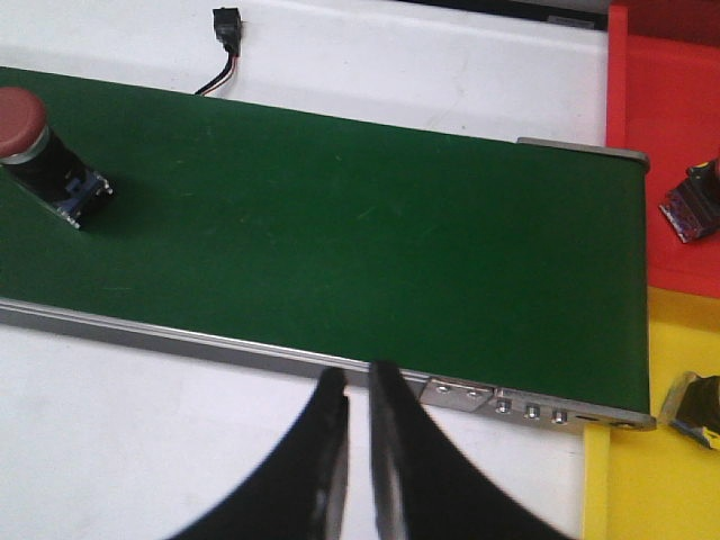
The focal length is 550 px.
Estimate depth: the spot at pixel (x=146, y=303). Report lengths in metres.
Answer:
0.296 metres
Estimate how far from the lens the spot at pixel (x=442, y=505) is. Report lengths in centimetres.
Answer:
6.6 centimetres
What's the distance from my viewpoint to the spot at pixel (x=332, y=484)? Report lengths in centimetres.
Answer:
8.0 centimetres
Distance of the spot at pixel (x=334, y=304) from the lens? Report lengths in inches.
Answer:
11.7 inches
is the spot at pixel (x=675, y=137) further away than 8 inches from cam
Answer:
yes
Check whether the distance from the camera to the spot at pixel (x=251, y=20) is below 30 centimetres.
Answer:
no
